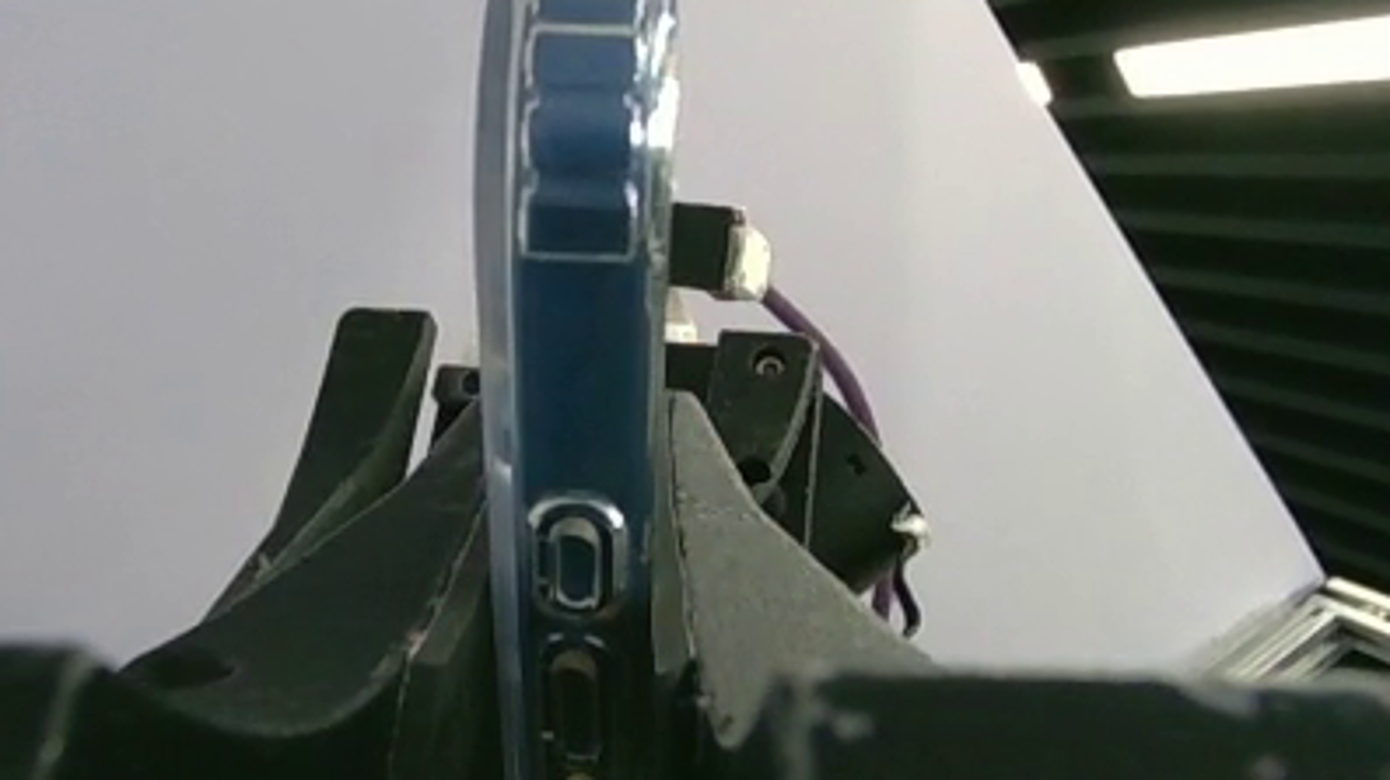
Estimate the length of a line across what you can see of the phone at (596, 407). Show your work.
Real span ≈ 1.1 cm
Endpoints: (480, 404), (662, 409)
Span in pixels = sqrt((662 - 480)^2 + (409 - 404)^2) = 182 px
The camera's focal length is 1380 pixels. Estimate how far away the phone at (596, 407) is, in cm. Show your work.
Depth = focal length * real span / span in pixels = 1380 * 1.1 / 182 = 8.3 cm
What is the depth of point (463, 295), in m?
0.83
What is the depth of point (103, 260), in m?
0.77
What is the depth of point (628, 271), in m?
0.08
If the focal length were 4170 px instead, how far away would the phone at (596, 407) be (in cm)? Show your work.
Depth = focal length * real span / span in pixels = 4170 * 1.1 / 182 = 25.2 cm
